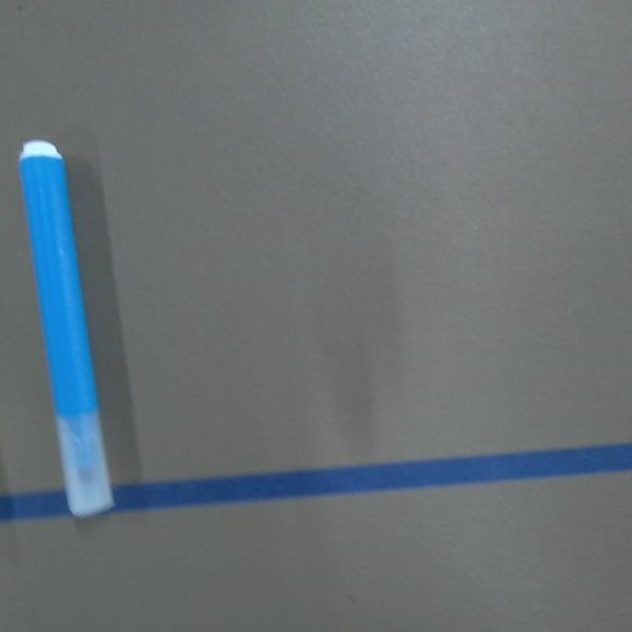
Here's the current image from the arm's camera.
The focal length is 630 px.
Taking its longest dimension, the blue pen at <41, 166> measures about 0.139 m.
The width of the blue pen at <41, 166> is 0.015 m.
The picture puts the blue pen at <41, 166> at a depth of 0.227 m.
